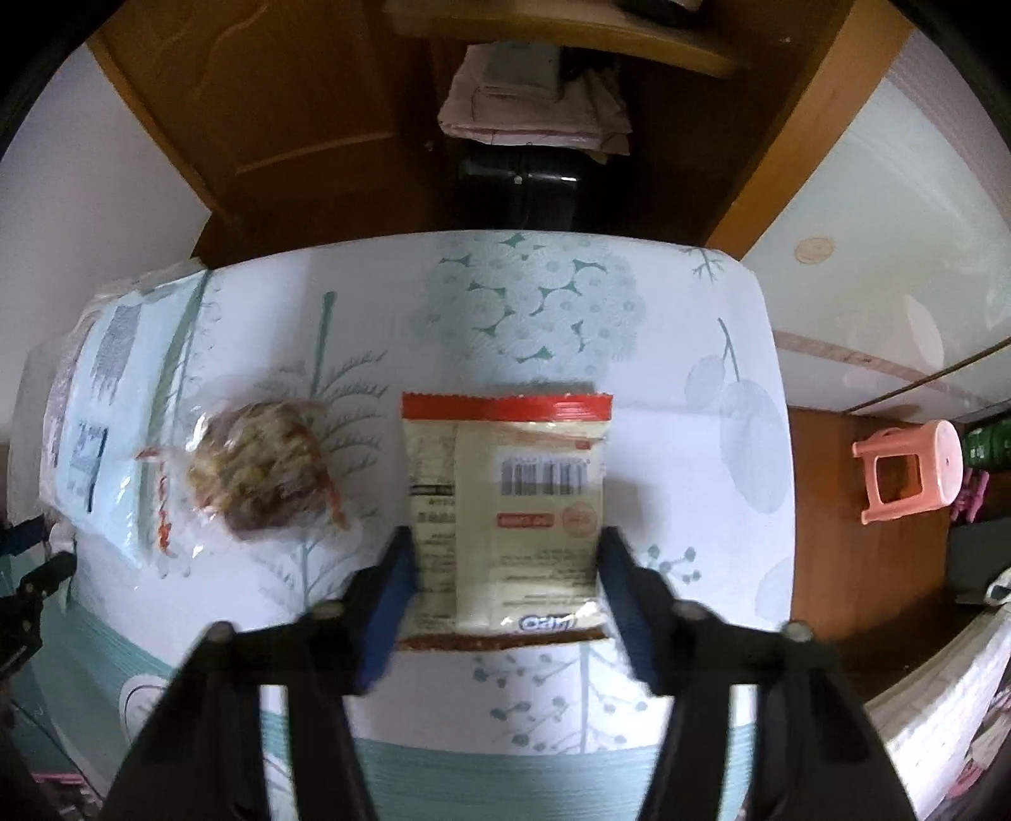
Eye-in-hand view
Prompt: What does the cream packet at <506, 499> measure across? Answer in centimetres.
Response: About 5.8 cm, judging by the image.

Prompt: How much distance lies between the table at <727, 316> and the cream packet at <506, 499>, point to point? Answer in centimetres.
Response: About 12.1 cm apart.

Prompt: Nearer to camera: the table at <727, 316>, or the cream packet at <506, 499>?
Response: Should be the cream packet.

